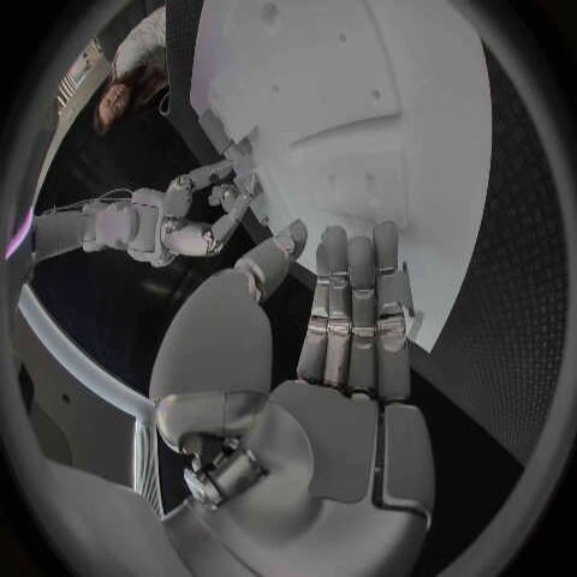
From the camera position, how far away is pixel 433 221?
84mm

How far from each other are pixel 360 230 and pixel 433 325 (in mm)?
126

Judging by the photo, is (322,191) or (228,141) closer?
(322,191)

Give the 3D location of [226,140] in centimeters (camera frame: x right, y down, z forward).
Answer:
(-9.1, -17.0, 18.5)

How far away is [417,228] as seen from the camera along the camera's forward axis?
0.325 feet

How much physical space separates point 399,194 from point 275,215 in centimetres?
21.8

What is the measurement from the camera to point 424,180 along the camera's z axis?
0.238 feet

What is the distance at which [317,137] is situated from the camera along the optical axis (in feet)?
0.361

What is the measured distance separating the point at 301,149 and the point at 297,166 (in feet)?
0.064

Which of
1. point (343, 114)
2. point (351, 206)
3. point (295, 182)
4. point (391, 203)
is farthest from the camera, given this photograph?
point (295, 182)

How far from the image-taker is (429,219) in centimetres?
8.6

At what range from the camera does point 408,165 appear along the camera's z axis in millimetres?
75

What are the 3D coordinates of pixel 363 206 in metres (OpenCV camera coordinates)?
(0.061, -0.055, 0.121)

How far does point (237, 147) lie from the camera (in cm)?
21.2

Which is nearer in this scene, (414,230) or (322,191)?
(414,230)

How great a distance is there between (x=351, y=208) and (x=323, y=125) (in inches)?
2.46

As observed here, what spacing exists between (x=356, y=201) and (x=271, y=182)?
0.447 feet

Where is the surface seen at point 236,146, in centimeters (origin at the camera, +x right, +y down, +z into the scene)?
(-8.6, -18.2, 21.3)

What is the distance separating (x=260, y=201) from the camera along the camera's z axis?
0.918 feet

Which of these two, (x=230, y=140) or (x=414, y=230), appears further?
(x=230, y=140)

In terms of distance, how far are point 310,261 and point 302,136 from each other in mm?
219

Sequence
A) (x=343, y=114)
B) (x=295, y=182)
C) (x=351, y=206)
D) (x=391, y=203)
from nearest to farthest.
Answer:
1. (x=343, y=114)
2. (x=391, y=203)
3. (x=351, y=206)
4. (x=295, y=182)

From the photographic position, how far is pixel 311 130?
0.103m
